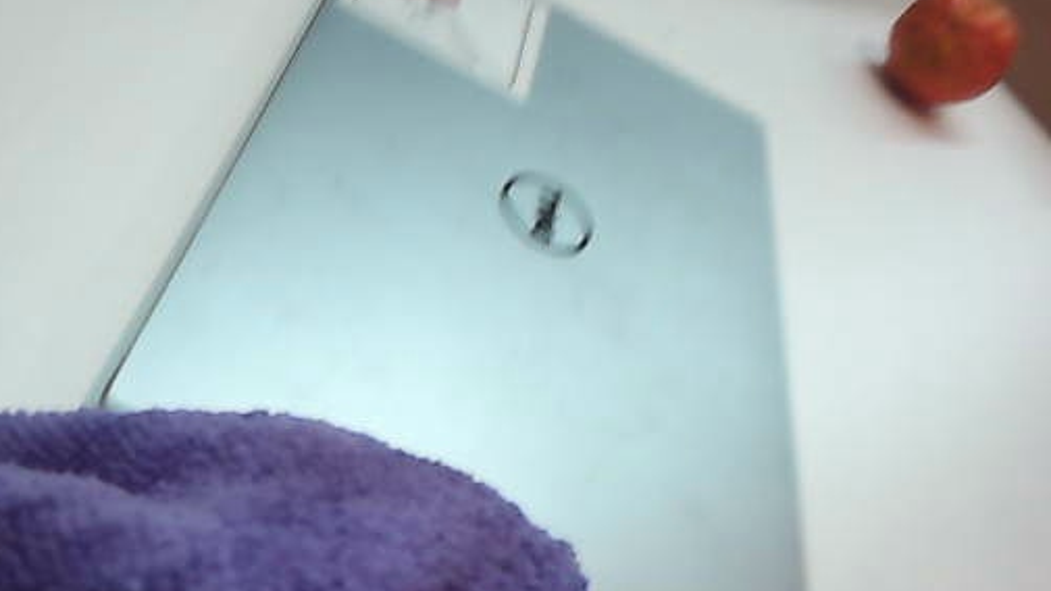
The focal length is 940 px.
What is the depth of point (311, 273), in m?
0.30
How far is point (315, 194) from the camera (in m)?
0.32
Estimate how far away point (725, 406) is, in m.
0.34
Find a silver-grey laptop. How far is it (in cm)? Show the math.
Location: (479, 250)
Edge pixels: (241, 154), (790, 433)
Size in pixels = sqrt((790 - 241)^2 + (433 - 154)^2) = 616 px
True size: about 22.1 cm
Depth = focal length * true size / size in pixels = 940 * 22.1 / 616 = 33.7 cm
